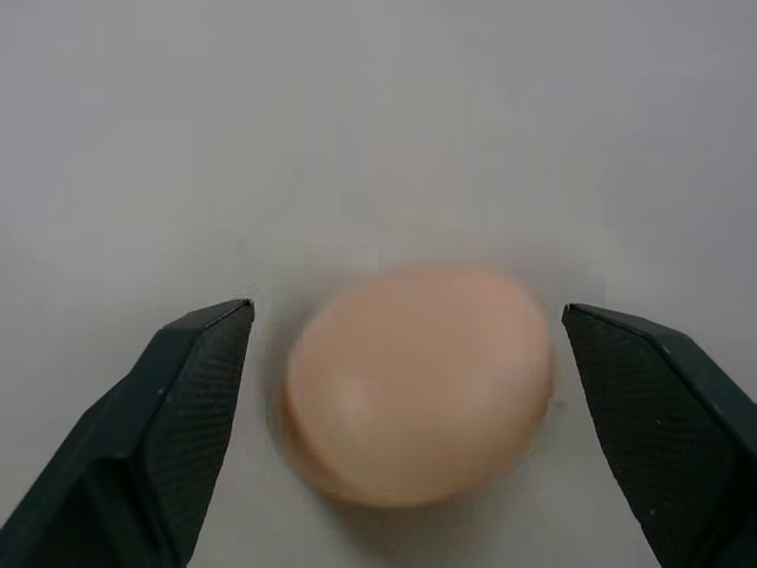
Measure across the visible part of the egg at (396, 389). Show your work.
Real span ≈ 5.3 cm
Edge pixels: (278, 419), (551, 351)
Apparent span = √((551 - 278)² + (419 - 351)²) = 281 px
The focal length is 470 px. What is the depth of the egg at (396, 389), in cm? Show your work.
Distance = focal length × real span / apparent span = 470 × 5.3 / 281 = 8.9 cm
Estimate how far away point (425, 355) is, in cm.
8.4
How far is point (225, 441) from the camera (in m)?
0.080
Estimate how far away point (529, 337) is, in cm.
8.6
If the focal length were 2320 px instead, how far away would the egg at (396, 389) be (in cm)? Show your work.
Distance = focal length × real span / apparent span = 2320 × 5.3 / 281 = 43.8 cm
